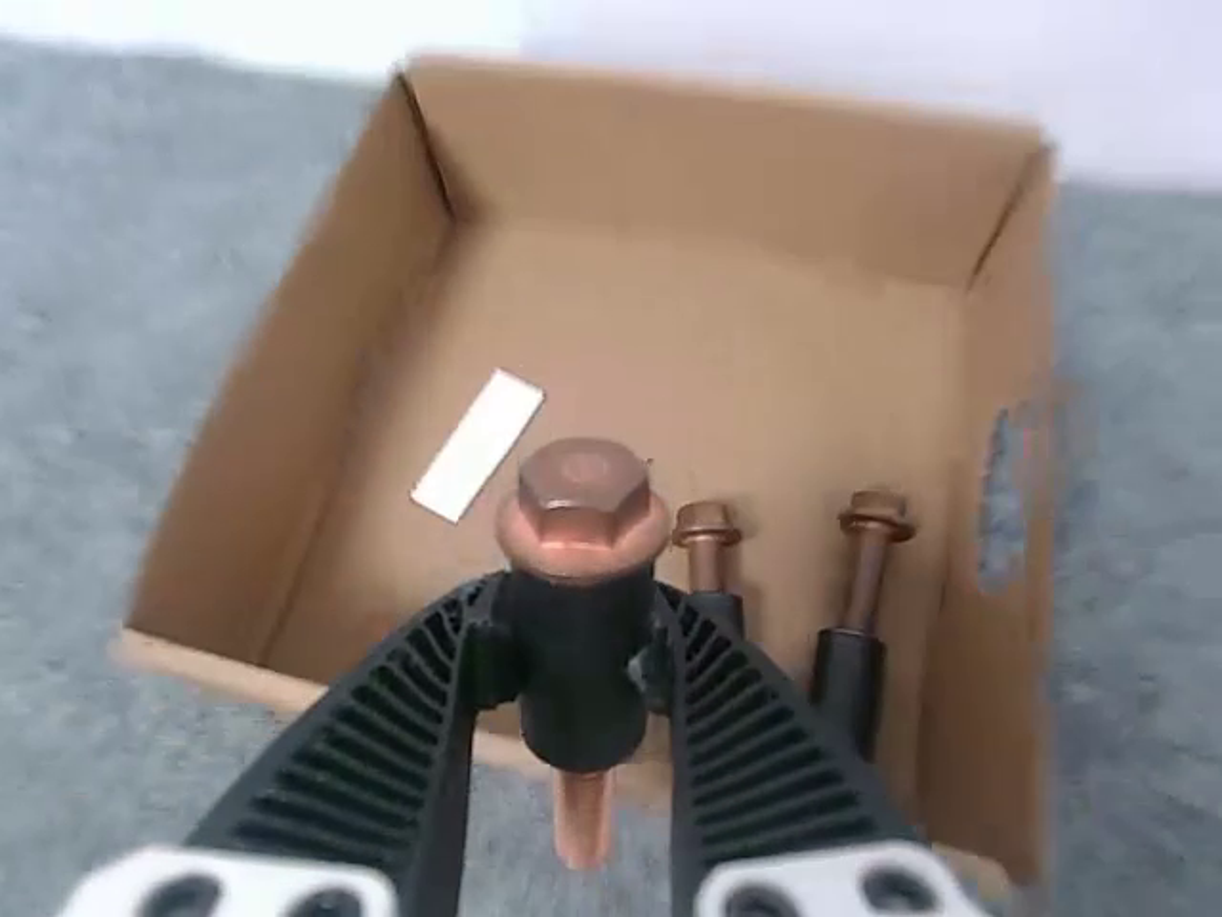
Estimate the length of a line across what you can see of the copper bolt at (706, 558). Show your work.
Actual size ≈ 2.5 cm
Endpoints: (706, 501), (706, 591)
Size in pixels = 591 − 501 = 90 px
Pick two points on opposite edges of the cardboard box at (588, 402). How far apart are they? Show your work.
Actual size ≈ 19.8 cm
Endpoints: (259, 326), (1049, 510)
Size in pixels = √((1049 − 259)² + (510 − 326)²) = 811 px
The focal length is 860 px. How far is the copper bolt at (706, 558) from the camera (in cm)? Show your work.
Depth = focal length × actual size ÷ size in pixels = 860 × 2.5 ÷ 90 = 23.9 cm
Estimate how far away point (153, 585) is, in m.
0.195
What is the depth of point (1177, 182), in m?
0.311
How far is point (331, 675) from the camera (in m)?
0.243
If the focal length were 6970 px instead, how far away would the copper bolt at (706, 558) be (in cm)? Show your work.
Depth = focal length × actual size ÷ size in pixels = 6970 × 2.5 ÷ 90 = 193.6 cm
